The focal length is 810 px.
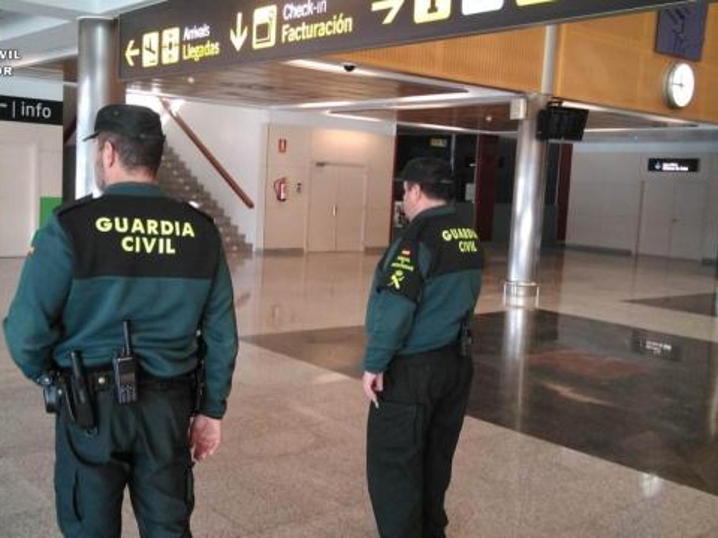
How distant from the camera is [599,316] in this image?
33.9ft

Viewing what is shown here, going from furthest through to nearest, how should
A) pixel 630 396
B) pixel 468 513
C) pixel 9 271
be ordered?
pixel 9 271 > pixel 630 396 > pixel 468 513

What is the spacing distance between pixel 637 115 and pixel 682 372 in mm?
7638

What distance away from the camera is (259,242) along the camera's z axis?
1626 cm

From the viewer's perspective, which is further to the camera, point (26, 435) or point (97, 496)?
point (26, 435)

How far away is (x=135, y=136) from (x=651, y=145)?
20495 mm

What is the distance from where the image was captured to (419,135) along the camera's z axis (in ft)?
75.6

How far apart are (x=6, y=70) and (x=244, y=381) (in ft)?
26.8

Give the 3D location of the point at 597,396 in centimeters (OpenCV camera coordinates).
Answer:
(182, 98, 628)

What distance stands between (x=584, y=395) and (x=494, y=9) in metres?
3.41

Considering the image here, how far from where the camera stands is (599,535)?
3709 mm

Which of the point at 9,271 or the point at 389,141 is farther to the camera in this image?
the point at 389,141

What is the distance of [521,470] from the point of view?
14.9 ft

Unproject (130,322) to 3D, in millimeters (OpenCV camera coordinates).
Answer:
(-619, 144, 2176)

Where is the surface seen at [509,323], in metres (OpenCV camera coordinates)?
(1.72, 0.62, 9.35)

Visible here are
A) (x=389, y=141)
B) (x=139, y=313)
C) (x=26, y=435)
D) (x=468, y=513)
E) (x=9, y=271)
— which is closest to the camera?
(x=139, y=313)

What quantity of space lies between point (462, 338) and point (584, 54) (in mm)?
9768

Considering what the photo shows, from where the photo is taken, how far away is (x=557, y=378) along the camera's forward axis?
679 centimetres

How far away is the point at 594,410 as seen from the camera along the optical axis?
5.89 meters

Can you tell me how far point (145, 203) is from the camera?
218 cm

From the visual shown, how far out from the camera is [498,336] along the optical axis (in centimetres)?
849

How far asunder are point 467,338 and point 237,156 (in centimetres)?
1395
